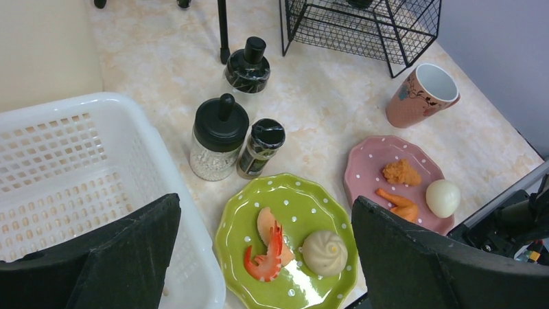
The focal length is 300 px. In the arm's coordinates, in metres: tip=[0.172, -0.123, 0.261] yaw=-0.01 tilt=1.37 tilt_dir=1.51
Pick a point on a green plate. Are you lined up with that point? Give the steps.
Green plate: at (297, 300)
Spot straight below the gripper: (214, 275)
Error right in the picture: about 0.104 m
Error up in the picture: about -0.027 m
Picture right, in the arm's axes = (cos(yaw), sin(yaw)) = (cos(-0.01), sin(-0.01)) = (1.000, -0.010)
Picture up, in the arm's axes = (-sin(yaw), cos(yaw)) = (0.010, 1.000)
Move = error right * picture right + error up * picture up = 0.104 * (1.000, -0.010) + (-0.027) * (0.010, 1.000) = (0.104, -0.028) m
Goal = tip + move = (0.172, -0.123) + (0.104, -0.028) = (0.276, -0.151) m
Length of the move = sqrt(0.104^2 + (-0.028)^2) = 0.108 m
Lined up (within 0.02 m)? 0.108 >= 0.02, so no
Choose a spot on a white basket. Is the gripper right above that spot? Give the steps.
White basket: at (71, 165)
Spot straight below the gripper: (214, 275)
Error right in the picture: about -0.182 m
Error up in the picture: about 0.113 m
Picture right, in the arm's axes = (cos(yaw), sin(yaw)) = (cos(-0.01), sin(-0.01)) = (1.000, -0.010)
Picture up, in the arm's axes = (-sin(yaw), cos(yaw)) = (0.010, 1.000)
Move = error right * picture right + error up * picture up = -0.182 * (1.000, -0.010) + 0.113 * (0.010, 1.000) = (-0.181, 0.115) m
Goal = tip + move = (0.172, -0.123) + (-0.181, 0.115) = (-0.009, -0.008) m
Length of the move = sqrt((-0.181)^2 + 0.115^2) = 0.214 m
Lined up (within 0.02 m)? 0.214 >= 0.02, so no
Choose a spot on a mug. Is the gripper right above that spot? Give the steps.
Mug: at (426, 94)
Spot straight below the gripper: (214, 275)
Error right in the picture: about 0.304 m
Error up in the picture: about 0.266 m
Picture right, in the arm's axes = (cos(yaw), sin(yaw)) = (cos(-0.01), sin(-0.01)) = (1.000, -0.010)
Picture up, in the arm's axes = (-sin(yaw), cos(yaw)) = (0.010, 1.000)
Move = error right * picture right + error up * picture up = 0.304 * (1.000, -0.010) + 0.266 * (0.010, 1.000) = (0.307, 0.263) m
Goal = tip + move = (0.172, -0.123) + (0.307, 0.263) = (0.479, 0.140) m
Length of the move = sqrt(0.307^2 + 0.263^2) = 0.404 m
Lined up (within 0.02 m)? 0.404 >= 0.02, so no
